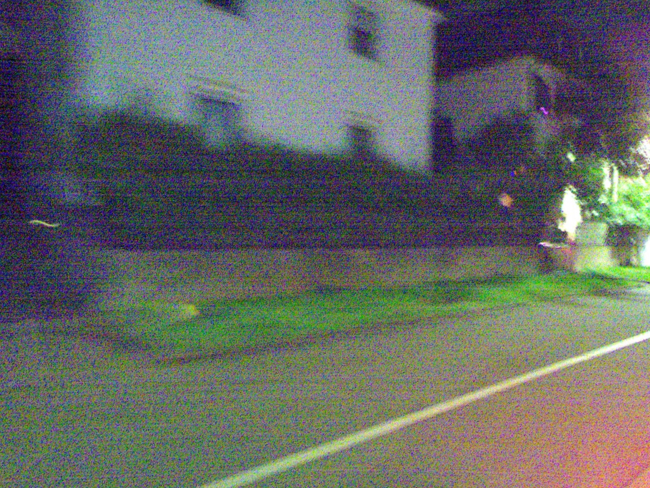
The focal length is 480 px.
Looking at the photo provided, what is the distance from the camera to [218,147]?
7.50 meters

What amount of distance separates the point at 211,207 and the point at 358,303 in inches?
112

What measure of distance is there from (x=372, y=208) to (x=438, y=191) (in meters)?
1.74

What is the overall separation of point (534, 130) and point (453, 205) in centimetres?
635

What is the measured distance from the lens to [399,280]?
10.5 metres

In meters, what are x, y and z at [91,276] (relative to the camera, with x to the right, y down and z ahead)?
(-3.26, 0.44, 6.87)

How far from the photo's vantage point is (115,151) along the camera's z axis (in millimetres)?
6633

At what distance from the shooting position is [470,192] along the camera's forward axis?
441 inches

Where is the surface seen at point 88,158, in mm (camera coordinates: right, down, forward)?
(-3213, -1117, 6628)

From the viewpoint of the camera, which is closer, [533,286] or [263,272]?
[263,272]

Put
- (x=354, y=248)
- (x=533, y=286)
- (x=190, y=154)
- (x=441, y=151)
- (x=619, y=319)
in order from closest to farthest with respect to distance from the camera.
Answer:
(x=190, y=154), (x=619, y=319), (x=354, y=248), (x=533, y=286), (x=441, y=151)

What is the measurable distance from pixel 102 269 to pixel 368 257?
5091 mm

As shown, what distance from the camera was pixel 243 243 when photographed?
329 inches

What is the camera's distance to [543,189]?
13.4 m

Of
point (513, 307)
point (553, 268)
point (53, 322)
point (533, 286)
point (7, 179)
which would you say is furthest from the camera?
point (7, 179)

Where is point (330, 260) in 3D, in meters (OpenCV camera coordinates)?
(0.12, 0.31, 9.36)

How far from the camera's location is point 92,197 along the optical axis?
7.47m

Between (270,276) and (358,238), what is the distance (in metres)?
2.25

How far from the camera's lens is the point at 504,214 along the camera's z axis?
13.0m

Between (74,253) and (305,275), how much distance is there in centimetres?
413

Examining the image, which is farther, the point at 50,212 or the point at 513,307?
the point at 50,212

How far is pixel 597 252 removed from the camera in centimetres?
1657

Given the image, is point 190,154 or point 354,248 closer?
point 190,154
